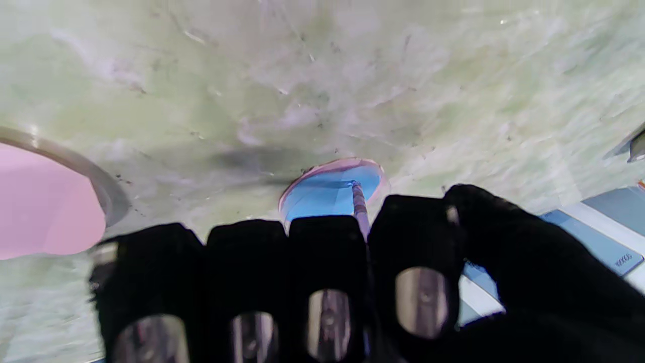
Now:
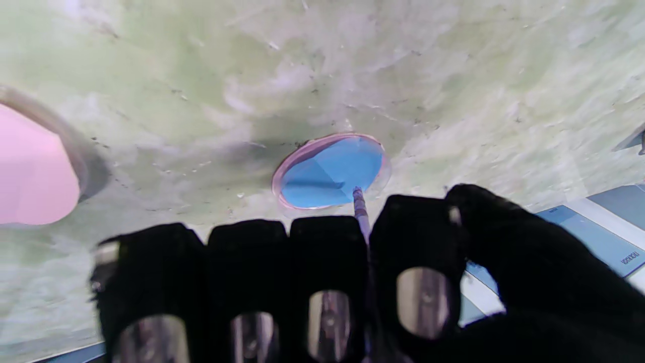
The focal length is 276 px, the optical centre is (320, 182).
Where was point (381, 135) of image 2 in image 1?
[380, 159]
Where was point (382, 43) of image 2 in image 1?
[381, 83]
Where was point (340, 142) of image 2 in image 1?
[342, 166]
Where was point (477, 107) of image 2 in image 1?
[470, 129]
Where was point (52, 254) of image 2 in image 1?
[72, 277]
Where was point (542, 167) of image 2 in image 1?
[535, 177]
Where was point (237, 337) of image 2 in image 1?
on the gripper
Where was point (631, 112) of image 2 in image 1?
[618, 124]
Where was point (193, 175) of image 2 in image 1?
[206, 202]
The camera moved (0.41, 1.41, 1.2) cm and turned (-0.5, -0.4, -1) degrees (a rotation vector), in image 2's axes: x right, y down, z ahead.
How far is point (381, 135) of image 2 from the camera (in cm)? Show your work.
In image 1: (380, 159)
Lens distortion: small
With the camera's turn undone = (380, 159) rotated by (0.5, 0.4, 1) degrees = (382, 158)
Parallax in y = 158 - 135 = 23 px
Pixels from centre = 158 - 182 = -24 px
Depth = (focal length * move down - pixels from centre * move ahead) / parallax = (276 * 1.41 - (-24) * 1.2) / 23 = (389.16 - (-28.8)) / 23 = 417.96 / 23 = 18.2 cm
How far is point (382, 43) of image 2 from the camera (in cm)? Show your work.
In image 1: (381, 83)
Lens distortion: small
With the camera's turn undone = (381, 83) rotated by (0.5, 0.4, 1) degrees = (385, 81)
Parallax in y = 81 - 43 = 38 px
Pixels from centre = 81 - 182 = -101 px
Depth = (focal length * move down - pixels from centre * move ahead) / parallax = (276 * 1.41 - (-101) * 1.2) / 38 = (389.16 - (-121.2)) / 38 = 510.36 / 38 = 13.4 cm
